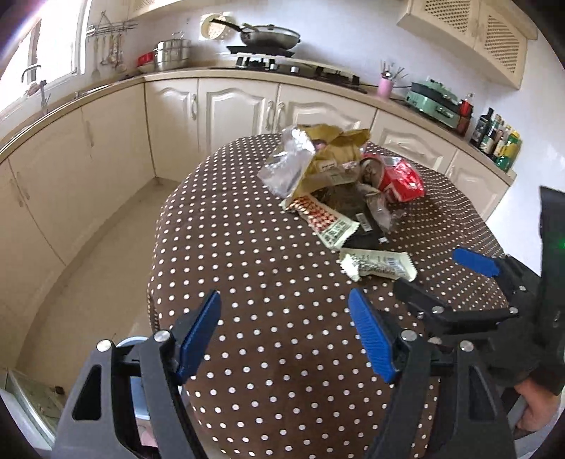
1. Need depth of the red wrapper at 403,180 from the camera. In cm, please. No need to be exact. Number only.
28
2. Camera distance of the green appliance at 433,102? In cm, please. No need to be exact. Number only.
68
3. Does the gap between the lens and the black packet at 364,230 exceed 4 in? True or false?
True
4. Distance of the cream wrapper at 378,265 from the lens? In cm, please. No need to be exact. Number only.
18
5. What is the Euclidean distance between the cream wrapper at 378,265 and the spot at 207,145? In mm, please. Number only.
1110
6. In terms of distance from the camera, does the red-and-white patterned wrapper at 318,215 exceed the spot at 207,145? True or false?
False
